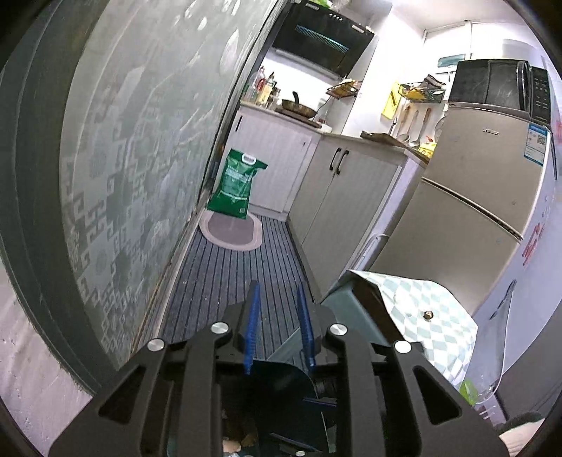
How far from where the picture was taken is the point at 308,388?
0.292m

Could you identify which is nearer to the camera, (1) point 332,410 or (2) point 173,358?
(2) point 173,358

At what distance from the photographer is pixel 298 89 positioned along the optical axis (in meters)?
1.572

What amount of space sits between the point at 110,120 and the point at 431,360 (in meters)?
0.429

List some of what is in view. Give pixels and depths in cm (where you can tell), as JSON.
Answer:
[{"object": "frosted glass sliding door", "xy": [141, 158]}, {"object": "green sack", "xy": [235, 185], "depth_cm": 133.0}, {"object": "checkered cloth", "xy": [429, 330], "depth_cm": 25.1}]

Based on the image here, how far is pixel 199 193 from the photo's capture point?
977 millimetres

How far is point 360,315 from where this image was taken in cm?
28.9

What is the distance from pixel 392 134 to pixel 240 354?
5.570 ft

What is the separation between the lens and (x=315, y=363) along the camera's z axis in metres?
0.065

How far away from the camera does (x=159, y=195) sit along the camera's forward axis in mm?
372

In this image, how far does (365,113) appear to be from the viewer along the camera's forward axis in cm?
129.5

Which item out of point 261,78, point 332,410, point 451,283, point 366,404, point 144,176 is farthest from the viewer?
point 261,78

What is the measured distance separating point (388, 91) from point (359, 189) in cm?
108.5

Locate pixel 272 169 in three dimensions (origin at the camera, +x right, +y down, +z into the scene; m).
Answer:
(-0.046, -0.432, 1.430)

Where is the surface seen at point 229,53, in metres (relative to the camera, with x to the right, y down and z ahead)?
(-0.135, -0.485, 0.420)

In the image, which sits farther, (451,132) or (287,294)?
(287,294)

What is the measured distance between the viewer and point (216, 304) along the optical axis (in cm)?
72.8

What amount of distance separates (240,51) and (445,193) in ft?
2.597
